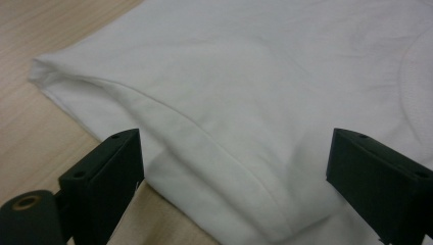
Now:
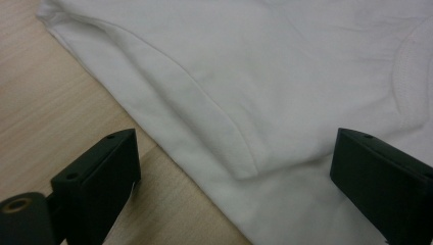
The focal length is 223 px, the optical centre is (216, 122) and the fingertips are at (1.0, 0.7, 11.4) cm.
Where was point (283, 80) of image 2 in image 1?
[295, 120]
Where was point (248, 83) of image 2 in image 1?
[261, 128]
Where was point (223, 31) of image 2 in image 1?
[225, 75]
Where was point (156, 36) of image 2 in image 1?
[159, 89]
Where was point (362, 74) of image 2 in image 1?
[371, 103]
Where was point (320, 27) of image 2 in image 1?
[319, 57]
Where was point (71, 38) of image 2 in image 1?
[68, 99]
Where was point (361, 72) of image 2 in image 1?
[370, 102]
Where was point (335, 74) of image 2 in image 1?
[345, 106]
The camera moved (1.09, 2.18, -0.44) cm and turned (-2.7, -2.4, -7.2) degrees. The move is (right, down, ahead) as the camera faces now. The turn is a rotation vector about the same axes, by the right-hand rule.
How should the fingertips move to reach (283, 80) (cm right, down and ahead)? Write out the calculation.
Match in image 1: (295, 120)
Lens distortion: small
Without the rotation = (295, 120) rotated by (2.7, 2.4, 7.2) degrees = (306, 120)
Parallax in y = 120 - 80 = 40 px
Pixels from centre = 120 - 122 = -2 px
Depth = (focal length * move down - pixels from centre * move ahead) / parallax = (223 * 2.18 - (-2) * (-0.44)) / 40 = (486.14 - 0.88) / 40 = 485.26 / 40 = 12.1 cm
Right of the camera = (x - centre x) * depth / focal length = (283 - 216) * 12.1 / 223 = 3.6 cm
Down from the camera = (y - centre y) * depth / focal length = (80 - 122) * 12.1 / 223 = -2.3 cm
Offset = (right, down, depth) - fingertips = (3.6, -2.3, 12.1) - (1.0, 0.7, 11.4) = (2.6, -3.0, 0.7) cm
Is that point where the fingertips would close? no
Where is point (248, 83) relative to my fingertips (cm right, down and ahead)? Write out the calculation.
Match in image 1: (261, 128)
Lens distortion: small
Without the rotation = (261, 128) rotated by (2.7, 2.4, 7.2) degrees = (270, 124)
Parallax in y = 124 - 83 = 41 px
Pixels from centre = 124 - 122 = 2 px
Depth = (focal length * move down - pixels from centre * move ahead) / parallax = (223 * 2.18 - 2 * (-0.44)) / 41 = (486.14 - (-0.88)) / 41 = 487.02 / 41 = 11.9 cm
Right of the camera = (x - centre x) * depth / focal length = (248 - 216) * 11.9 / 223 = 1.7 cm
Down from the camera = (y - centre y) * depth / focal length = (83 - 122) * 11.9 / 223 = -2.1 cm
Offset = (right, down, depth) - fingertips = (1.7, -2.1, 11.9) - (1.0, 0.7, 11.4) = (0.7, -2.8, 0.5) cm
Is that point where the fingertips would close? no
